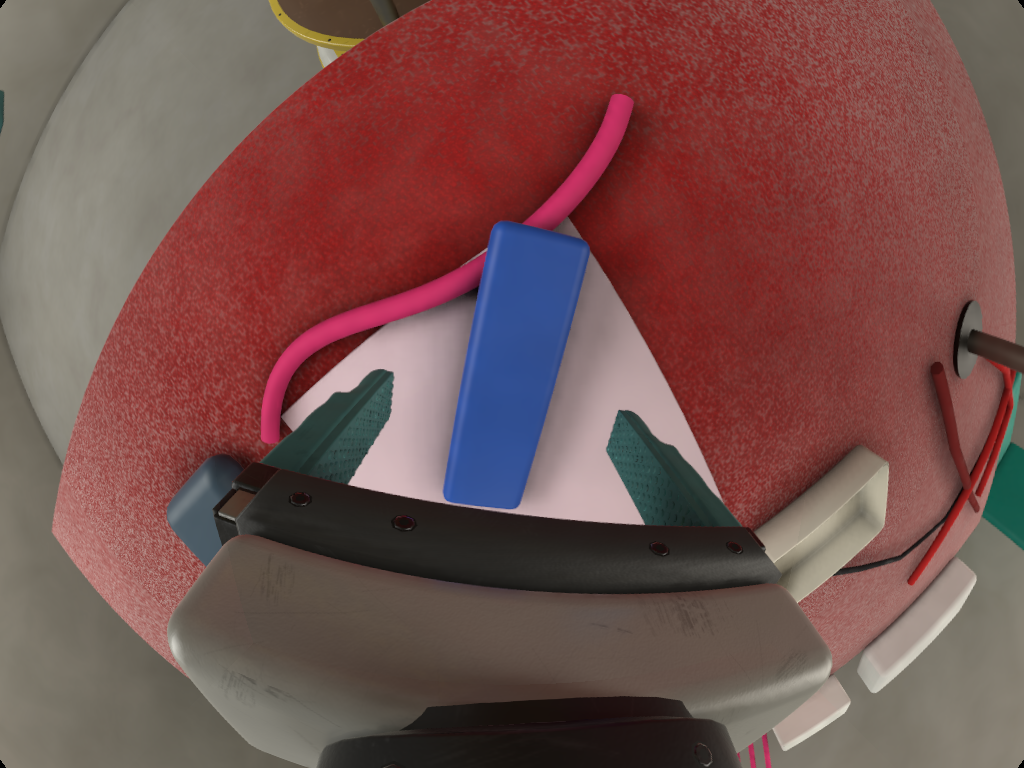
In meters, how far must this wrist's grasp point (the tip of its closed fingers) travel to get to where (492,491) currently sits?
0.105

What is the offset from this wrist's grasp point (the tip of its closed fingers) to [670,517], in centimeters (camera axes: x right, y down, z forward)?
(5.8, 3.1, -6.7)

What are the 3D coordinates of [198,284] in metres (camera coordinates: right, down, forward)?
(-0.254, -0.081, 0.230)

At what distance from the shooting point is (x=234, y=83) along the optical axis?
68.9 cm

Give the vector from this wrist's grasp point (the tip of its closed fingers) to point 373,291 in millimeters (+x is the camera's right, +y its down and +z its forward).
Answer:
(-90, -77, 57)

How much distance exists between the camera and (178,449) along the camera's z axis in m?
0.274

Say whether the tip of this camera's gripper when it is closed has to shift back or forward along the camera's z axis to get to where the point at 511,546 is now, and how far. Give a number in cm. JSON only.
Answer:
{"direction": "back", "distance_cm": 12.1}

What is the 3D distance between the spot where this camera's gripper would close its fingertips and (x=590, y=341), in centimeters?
10.1

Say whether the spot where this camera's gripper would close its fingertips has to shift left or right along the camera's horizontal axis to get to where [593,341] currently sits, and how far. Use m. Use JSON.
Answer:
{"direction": "right", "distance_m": 0.059}

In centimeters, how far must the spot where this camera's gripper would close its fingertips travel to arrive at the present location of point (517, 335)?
5.9

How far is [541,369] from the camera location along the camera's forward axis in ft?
0.771

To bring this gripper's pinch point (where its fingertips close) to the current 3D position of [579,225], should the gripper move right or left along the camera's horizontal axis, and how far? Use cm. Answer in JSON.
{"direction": "right", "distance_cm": 4.8}

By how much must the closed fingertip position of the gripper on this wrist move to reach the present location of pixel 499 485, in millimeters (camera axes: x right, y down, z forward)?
(-5, 58, 81)

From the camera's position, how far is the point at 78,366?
3.012 feet

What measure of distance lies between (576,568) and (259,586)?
0.051 meters

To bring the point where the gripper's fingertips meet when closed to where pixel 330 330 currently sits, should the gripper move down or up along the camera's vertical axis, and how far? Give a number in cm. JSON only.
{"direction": "up", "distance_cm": 5.0}

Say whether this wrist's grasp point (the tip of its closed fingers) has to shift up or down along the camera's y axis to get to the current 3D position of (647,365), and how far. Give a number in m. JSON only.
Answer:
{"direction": "up", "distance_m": 0.028}

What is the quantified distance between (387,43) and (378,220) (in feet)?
0.456

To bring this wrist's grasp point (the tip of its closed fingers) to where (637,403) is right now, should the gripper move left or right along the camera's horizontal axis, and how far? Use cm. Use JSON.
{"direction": "right", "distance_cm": 9.6}

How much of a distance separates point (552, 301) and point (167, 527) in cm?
50.1
